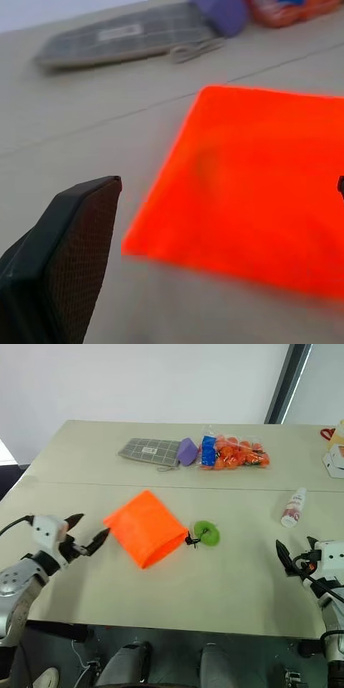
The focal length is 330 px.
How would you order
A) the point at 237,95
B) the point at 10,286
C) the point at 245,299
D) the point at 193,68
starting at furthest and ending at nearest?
the point at 193,68, the point at 237,95, the point at 245,299, the point at 10,286

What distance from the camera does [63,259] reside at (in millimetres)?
66

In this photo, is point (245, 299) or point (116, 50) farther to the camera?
point (116, 50)

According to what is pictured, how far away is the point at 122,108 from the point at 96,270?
243mm

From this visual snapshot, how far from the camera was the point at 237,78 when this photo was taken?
0.324 meters

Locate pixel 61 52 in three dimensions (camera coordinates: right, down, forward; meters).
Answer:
(-0.132, -0.143, 0.397)

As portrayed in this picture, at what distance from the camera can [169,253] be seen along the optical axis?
0.163 m

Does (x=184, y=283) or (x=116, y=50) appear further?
(x=116, y=50)

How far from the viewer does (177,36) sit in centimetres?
38.7

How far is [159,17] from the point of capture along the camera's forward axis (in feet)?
1.376

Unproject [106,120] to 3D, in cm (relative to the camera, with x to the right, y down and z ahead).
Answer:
(-5.8, -4.6, 29.5)

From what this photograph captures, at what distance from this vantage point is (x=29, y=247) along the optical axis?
0.212 feet

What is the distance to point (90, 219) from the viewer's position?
0.079 metres

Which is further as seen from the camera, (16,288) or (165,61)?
(165,61)

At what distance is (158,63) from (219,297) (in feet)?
1.000

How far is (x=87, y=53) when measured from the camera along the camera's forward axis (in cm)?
38.6

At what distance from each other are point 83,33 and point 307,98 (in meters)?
0.312

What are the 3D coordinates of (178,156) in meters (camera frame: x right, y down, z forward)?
(0.005, -0.010, 0.216)

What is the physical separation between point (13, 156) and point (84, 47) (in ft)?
0.610

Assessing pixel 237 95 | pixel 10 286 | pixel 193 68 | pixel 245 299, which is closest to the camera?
pixel 10 286

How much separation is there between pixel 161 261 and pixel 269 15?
352 millimetres

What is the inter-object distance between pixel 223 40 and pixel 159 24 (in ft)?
0.272

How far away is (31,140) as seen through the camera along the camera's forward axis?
0.948 ft
